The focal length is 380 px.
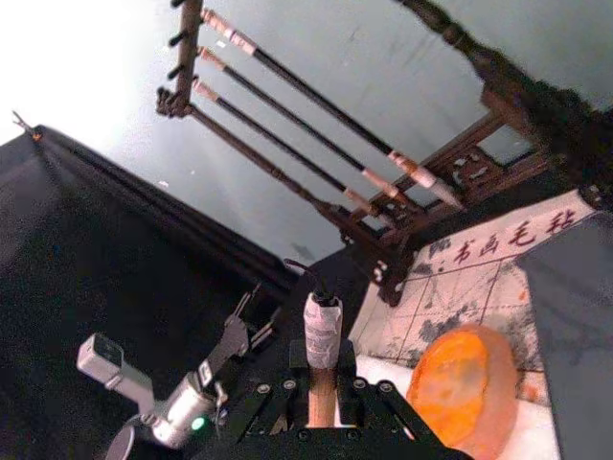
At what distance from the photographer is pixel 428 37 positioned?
35.1cm

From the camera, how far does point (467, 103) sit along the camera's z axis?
38.9 centimetres

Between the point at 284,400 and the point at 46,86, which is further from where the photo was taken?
the point at 46,86

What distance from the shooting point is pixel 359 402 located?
5.72 inches

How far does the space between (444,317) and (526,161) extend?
0.16m

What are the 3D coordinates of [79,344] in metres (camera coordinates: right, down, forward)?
(-0.537, 0.274, 0.894)

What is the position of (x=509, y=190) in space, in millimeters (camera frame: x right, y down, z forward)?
(203, -40, 372)

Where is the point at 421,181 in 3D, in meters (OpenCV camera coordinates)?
(0.098, -0.041, 0.314)

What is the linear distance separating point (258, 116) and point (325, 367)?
19.20 inches

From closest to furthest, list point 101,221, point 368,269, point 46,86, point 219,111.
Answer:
1. point 368,269
2. point 219,111
3. point 46,86
4. point 101,221

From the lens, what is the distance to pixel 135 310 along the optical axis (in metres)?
0.95

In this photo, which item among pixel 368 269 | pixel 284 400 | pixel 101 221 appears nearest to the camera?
pixel 284 400

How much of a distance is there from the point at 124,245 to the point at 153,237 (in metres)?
0.08

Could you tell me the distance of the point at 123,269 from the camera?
980 millimetres

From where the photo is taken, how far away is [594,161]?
234 millimetres

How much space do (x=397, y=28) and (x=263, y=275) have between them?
792 mm

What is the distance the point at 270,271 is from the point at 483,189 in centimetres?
80.6

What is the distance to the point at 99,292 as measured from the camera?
0.95 meters

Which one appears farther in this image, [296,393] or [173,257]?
[173,257]

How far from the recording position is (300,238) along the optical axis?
885 millimetres

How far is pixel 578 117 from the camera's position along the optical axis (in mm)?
242

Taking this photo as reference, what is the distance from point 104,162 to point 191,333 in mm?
535

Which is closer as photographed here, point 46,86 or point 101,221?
point 46,86
